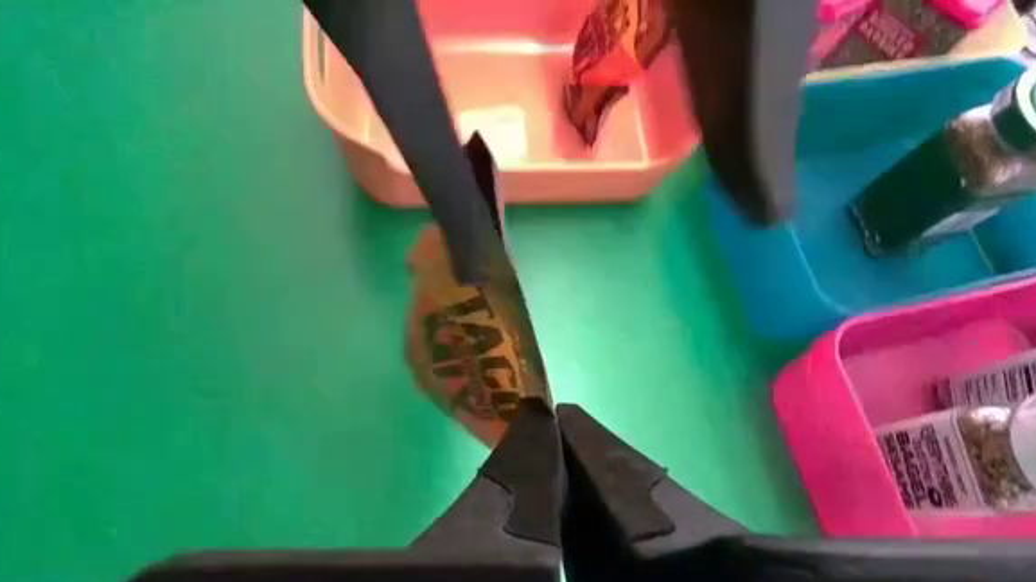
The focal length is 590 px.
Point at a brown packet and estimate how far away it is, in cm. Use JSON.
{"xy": [623, 35], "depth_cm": 27.8}
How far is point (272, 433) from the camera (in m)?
0.283
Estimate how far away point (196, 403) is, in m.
0.285
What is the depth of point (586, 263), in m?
0.332
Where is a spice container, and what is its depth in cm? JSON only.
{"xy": [990, 158], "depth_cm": 27.3}
